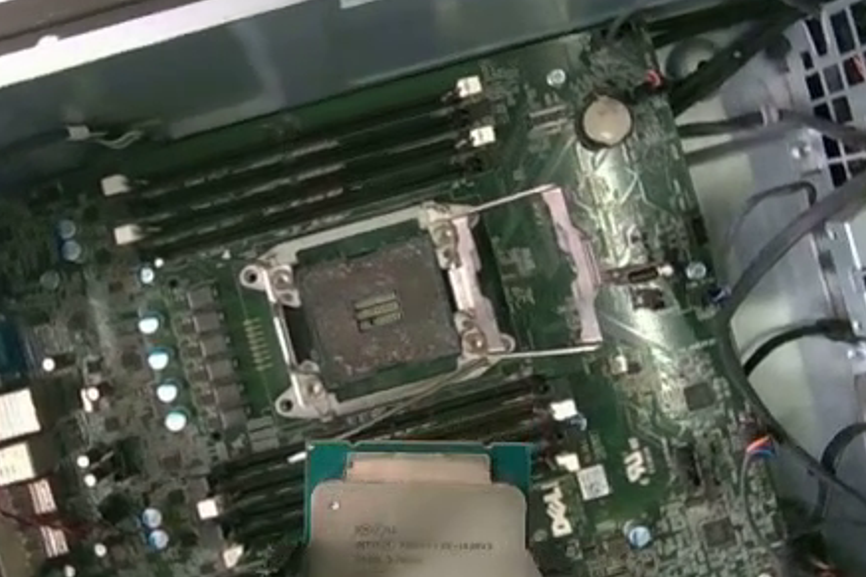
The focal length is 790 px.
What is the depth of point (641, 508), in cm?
33.2
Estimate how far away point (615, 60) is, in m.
0.332
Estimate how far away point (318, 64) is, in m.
0.279
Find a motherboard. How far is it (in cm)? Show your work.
Pixel: (450, 254)
Edges: (14, 501), (710, 334)
Size in the image = sqrt((710 - 14)**2 + (501 - 334)**2) = 716 px
True size ~ 29.4 cm
Depth = focal length * true size / size in the image = 790 * 29.4 / 716 = 32.4 cm
